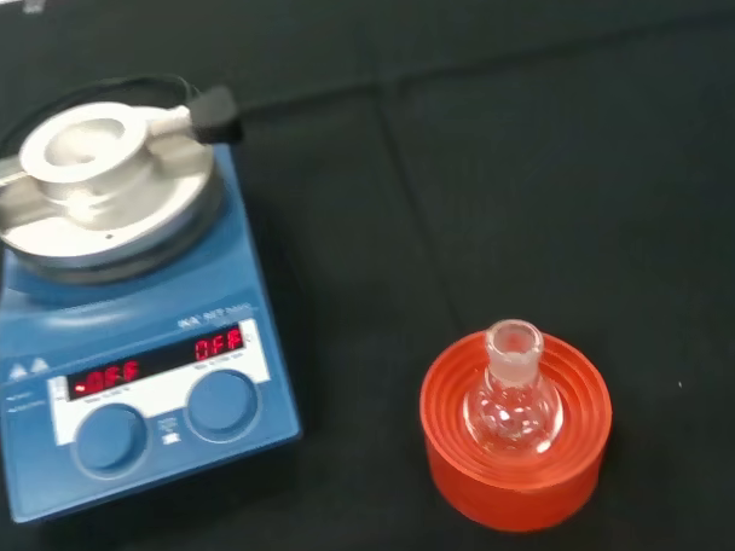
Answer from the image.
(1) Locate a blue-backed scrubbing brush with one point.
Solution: I can't find the blue-backed scrubbing brush in this picture.
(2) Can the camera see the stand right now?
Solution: Yes.
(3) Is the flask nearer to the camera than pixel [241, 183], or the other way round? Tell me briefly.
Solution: Out of pixel [241, 183] and the flask, closest to the camera is the flask.
